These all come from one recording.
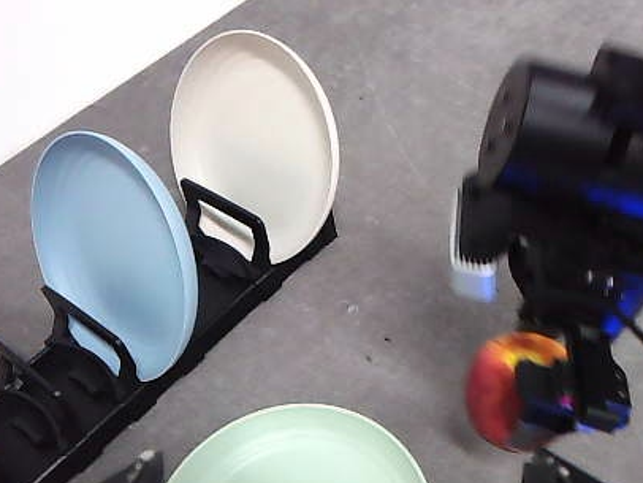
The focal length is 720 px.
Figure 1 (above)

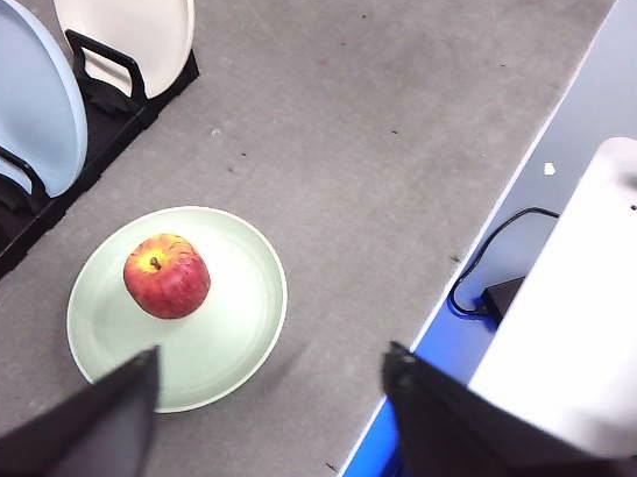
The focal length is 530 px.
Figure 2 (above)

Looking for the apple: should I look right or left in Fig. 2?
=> left
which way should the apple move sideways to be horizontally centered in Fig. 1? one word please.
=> left
